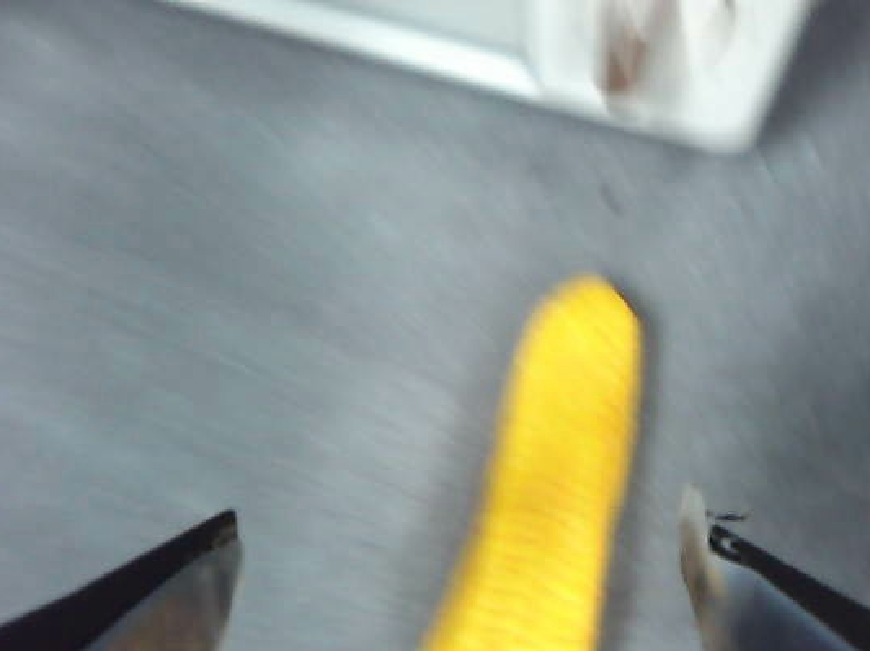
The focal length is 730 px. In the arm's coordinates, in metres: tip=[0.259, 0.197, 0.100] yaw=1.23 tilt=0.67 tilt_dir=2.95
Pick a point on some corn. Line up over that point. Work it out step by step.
Corn: at (544, 504)
Going straight down, the gripper lands at: (494, 557)
Error right in the picture ≈ 0.014 m
Error up in the picture ≈ 0.014 m
Picture right, in the arm's axes = (cos(yaw), sin(yaw)) = (cos(1.23), sin(1.23)) = (0.334, 0.942)
Picture up, in the arm's axes = (-sin(yaw), cos(yaw)) = (-0.942, 0.334)
Move = error right × picture right + error up × picture up = 0.014 × (0.334, 0.942) + 0.014 × (-0.942, 0.334) = (-0.009, 0.018) m
Target = tip + move = (0.259, 0.197) + (-0.009, 0.018) = (0.250, 0.215) m
Distance to move = √((-0.009)² + 0.018²) = 0.02012 m
Lined up before moving (within 0.02 m)? 0.02012 ≥ 0.02, so no
